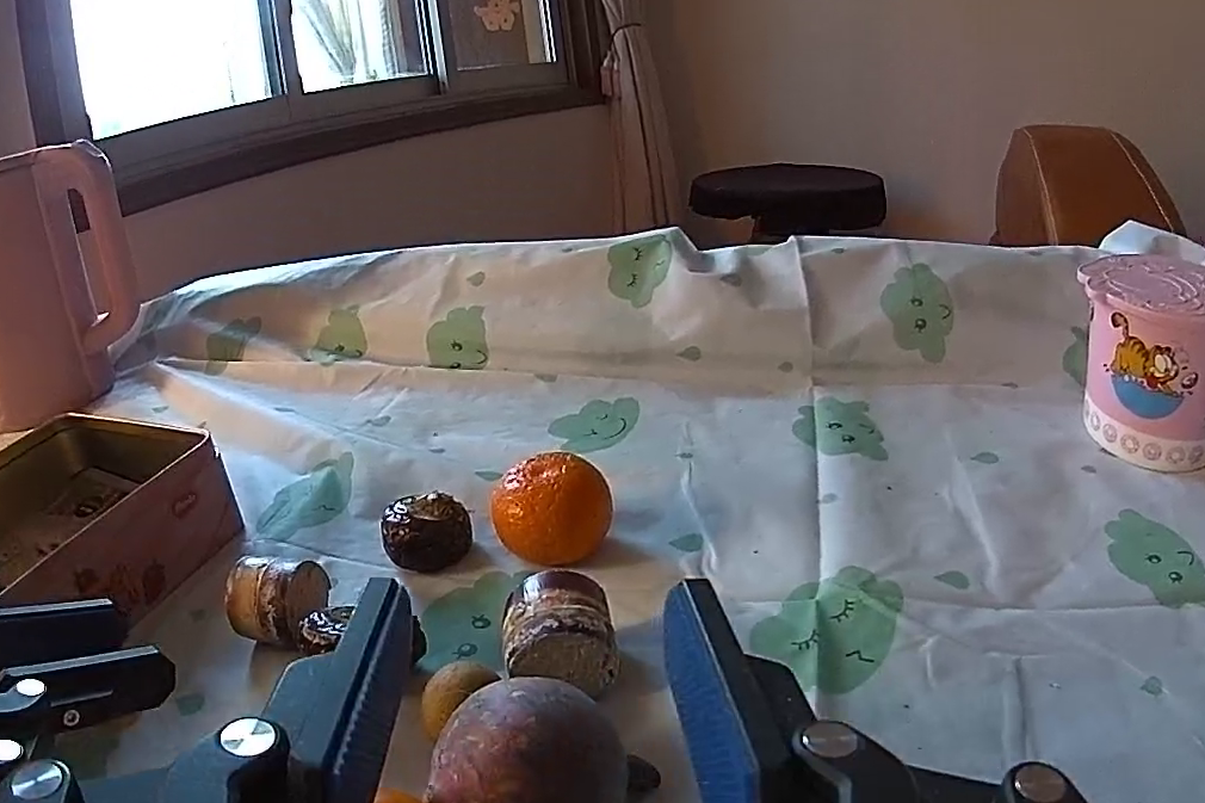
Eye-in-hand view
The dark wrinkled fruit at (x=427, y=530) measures 0.035 meters across.
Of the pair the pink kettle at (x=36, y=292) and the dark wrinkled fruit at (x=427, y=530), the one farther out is the pink kettle.
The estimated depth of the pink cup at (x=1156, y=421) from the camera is 0.248 meters.
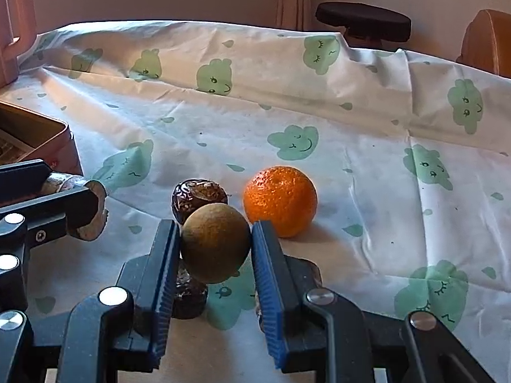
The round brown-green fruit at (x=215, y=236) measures 0.027 meters across.
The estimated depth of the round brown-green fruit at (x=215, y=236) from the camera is 0.113 meters.
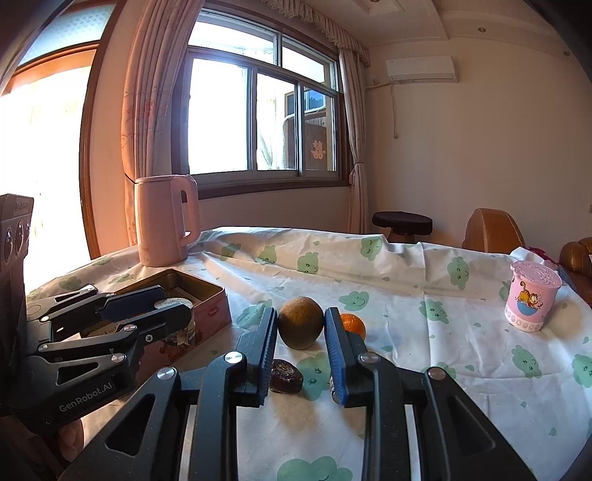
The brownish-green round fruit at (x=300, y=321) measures 0.024 meters across.
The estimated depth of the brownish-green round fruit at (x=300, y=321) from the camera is 0.112 meters.
